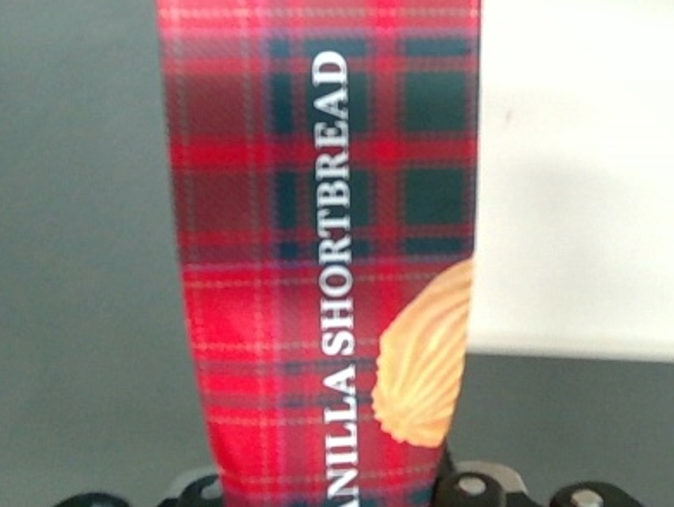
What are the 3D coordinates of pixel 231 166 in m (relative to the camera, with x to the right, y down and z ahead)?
(-0.013, -0.011, 0.083)

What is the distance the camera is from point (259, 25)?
0.258 ft

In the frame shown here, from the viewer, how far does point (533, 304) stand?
1.273 ft

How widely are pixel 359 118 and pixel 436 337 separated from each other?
0.102 feet

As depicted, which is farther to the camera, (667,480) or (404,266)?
(667,480)

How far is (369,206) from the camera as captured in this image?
85 mm

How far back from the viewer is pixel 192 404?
0.417 meters

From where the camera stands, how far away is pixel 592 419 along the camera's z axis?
418 mm

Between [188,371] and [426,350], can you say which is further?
[188,371]

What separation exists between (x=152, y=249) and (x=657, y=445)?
0.338 m

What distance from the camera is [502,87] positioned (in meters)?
0.358

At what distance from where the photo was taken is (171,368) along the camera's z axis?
16.13 inches

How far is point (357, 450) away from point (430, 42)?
55 millimetres

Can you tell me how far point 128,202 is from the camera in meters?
0.380

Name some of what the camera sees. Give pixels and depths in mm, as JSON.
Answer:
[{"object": "red cookie box", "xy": [324, 238], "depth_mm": 86}]

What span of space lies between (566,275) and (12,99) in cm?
32.1

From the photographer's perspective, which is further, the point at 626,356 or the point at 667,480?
the point at 667,480

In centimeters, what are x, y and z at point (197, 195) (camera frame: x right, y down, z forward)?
(-1.7, -0.7, 8.5)
